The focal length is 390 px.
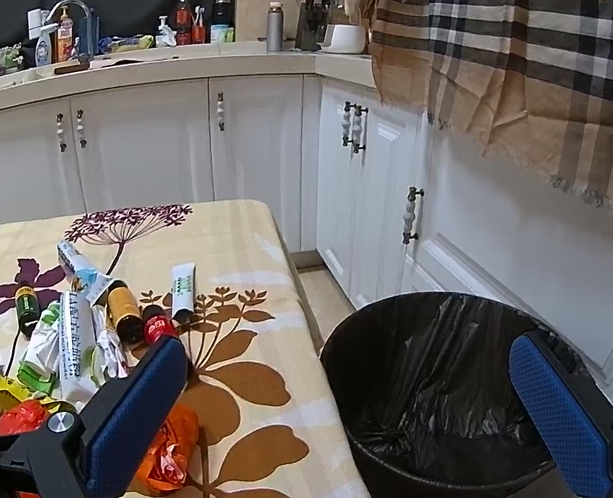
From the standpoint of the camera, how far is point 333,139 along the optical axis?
3.667ft

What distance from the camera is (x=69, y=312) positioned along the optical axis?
25.1 cm

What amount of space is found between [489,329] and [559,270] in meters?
0.120

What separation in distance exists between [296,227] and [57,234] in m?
1.011

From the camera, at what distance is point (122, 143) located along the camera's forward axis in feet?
3.526

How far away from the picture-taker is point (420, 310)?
45.9 centimetres

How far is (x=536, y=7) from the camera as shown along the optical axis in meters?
0.315

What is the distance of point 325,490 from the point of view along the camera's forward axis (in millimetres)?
181

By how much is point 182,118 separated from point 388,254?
0.723 m

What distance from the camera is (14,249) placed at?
396 mm

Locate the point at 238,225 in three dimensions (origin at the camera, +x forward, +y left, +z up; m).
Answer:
(0.451, 0.079, 0.027)

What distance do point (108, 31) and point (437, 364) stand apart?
5.701 feet

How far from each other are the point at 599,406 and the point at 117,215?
0.519 m

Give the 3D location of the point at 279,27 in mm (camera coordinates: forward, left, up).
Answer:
(1429, 133, 901)

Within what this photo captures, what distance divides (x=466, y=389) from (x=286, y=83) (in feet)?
3.310

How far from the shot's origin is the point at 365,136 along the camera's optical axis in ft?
2.988

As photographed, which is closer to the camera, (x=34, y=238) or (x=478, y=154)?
(x=34, y=238)

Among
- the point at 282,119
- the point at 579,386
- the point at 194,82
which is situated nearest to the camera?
the point at 579,386

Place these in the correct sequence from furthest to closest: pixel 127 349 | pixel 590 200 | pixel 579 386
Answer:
pixel 590 200 > pixel 127 349 > pixel 579 386

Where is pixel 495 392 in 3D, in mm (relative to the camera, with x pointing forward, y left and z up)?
(419, -226, -180)

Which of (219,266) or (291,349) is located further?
(219,266)

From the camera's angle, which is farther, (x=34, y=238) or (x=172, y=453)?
(x=34, y=238)

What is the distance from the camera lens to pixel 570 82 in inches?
11.96
